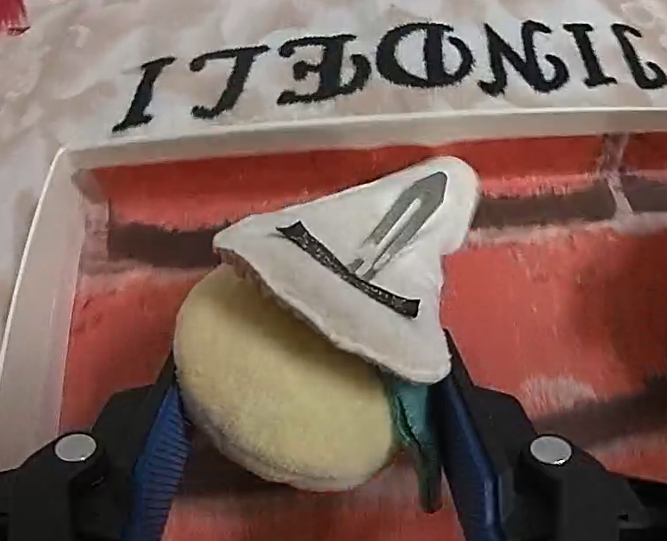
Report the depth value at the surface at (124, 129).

~22.4 centimetres.

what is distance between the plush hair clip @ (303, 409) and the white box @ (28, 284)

~9.6 centimetres.

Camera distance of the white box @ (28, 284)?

~14.3 centimetres.

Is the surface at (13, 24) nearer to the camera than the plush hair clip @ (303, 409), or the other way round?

The plush hair clip @ (303, 409).

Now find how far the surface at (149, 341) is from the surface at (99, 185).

~6.1 centimetres.

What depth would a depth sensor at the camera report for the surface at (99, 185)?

~18.4 centimetres.

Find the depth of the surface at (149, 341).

~16.9 centimetres.

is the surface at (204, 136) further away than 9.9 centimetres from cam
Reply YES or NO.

YES.

